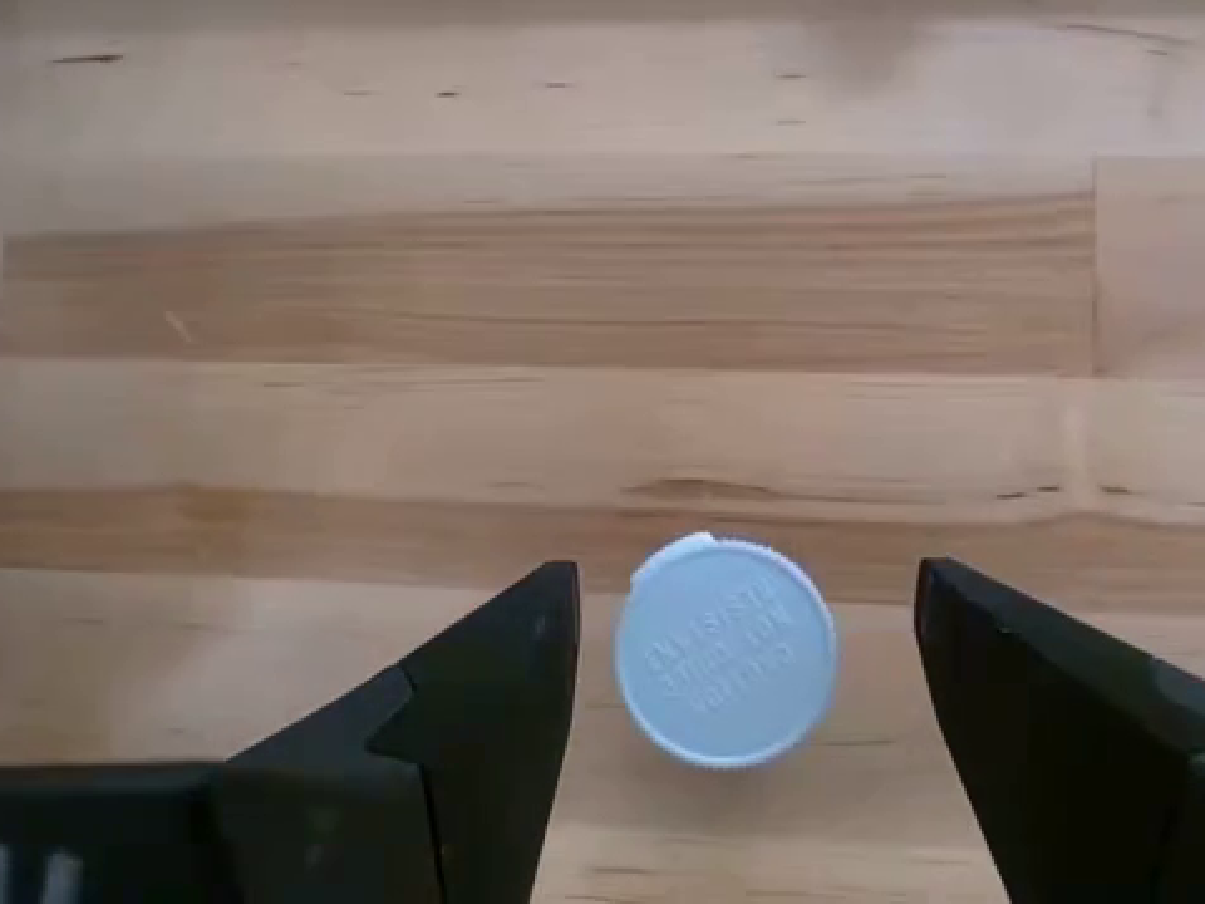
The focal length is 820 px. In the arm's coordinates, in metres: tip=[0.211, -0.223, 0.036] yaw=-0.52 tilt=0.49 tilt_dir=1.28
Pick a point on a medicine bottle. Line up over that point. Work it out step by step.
Medicine bottle: at (726, 646)
Where the gripper would land: (759, 588)
Offset right in the picture: about -0.003 m
Offset up in the picture: about -0.005 m
Picture right, in the arm's axes = (cos(yaw), sin(yaw)) = (cos(-0.52), sin(-0.52)) = (0.868, -0.497)
Picture up, in the arm's axes = (-sin(yaw), cos(yaw)) = (0.497, 0.868)
Move = offset right * picture right + offset up * picture up = -0.003 * (0.868, -0.497) + (-0.005) * (0.497, 0.868) = (-0.005, -0.003) m
Goal = tip + move = (0.211, -0.223) + (-0.005, -0.003) = (0.206, -0.226) m
Length of the move = sqrt((-0.005)^2 + (-0.003)^2) = 0.006 m
Lined up to begin with (within 0.02 m)? 0.006 < 0.02, so yes
